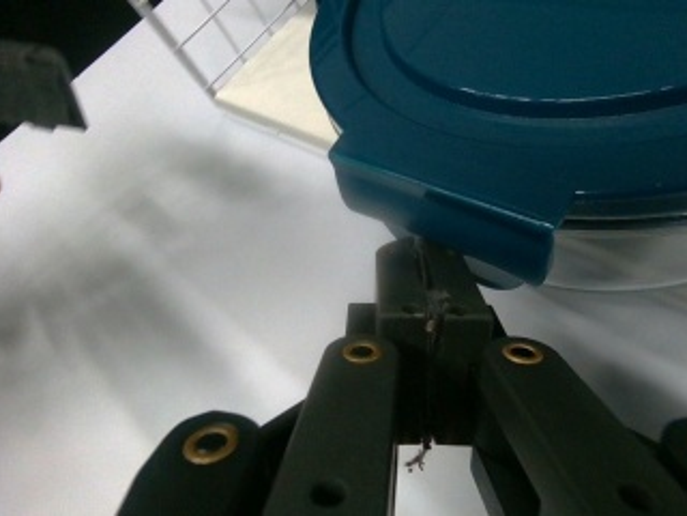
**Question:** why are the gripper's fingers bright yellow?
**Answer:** They aren't yellow, they're black or very dark.

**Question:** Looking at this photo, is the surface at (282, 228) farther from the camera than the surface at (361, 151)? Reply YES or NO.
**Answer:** YES

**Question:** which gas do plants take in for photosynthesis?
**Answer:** Carbon dioxide.

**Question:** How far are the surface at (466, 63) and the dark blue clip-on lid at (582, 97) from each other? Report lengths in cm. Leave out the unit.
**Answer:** 2.9

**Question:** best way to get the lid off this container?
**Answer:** Unclip the side flaps first.

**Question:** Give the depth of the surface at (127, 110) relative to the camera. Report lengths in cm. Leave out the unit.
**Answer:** 33.7

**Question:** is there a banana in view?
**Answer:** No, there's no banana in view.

